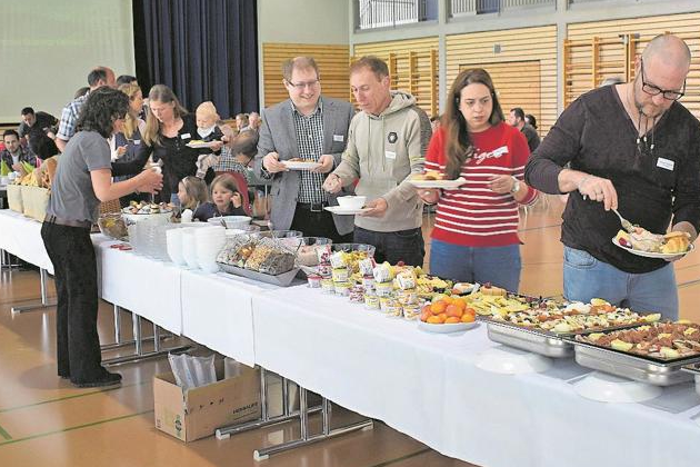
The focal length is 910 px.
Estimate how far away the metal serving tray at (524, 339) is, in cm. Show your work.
Opposite edges: (486, 331), (573, 351)
True size ≈ 21.3 cm
Size in the image = √((573 − 486)² + (351 − 331)²) = 89 px
Distance from the camera = focal length × true size / size in the image = 910 × 21.3 / 89 = 217.8 cm
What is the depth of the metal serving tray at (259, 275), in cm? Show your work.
Opposite edges: (219, 269), (299, 275)
True size ≈ 29.3 cm
Size in the image = √((299 − 219)² + (275 − 269)²) = 80 px
Distance from the camera = focal length × true size / size in the image = 910 × 29.3 / 80 = 333.3 cm
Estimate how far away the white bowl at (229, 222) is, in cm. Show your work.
Opposite edges: (207, 221), (251, 221)
True size ≈ 20.1 cm
Size in the image = 251 − 207 = 44 px
Distance from the camera = focal length × true size / size in the image = 910 × 20.1 / 44 = 415.7 cm
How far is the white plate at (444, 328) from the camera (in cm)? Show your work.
Opposite edges: (417, 325), (479, 326)
True size ≈ 17.0 cm
Size in the image = √((479 − 417)² + (326 − 325)²) = 62 px
Distance from the camera = focal length × true size / size in the image = 910 × 17.0 / 62 = 249.5 cm
